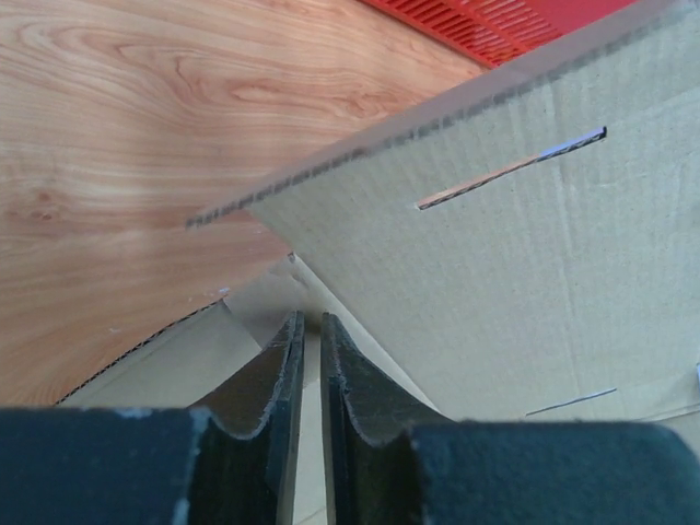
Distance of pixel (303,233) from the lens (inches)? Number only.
5.2
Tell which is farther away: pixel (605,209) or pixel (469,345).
pixel (469,345)
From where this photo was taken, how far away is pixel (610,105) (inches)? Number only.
4.7
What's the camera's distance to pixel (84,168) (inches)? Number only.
10.5
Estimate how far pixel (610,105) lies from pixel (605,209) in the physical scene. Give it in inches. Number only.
1.6
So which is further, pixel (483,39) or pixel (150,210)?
pixel (483,39)
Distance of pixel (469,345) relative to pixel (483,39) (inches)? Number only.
18.9
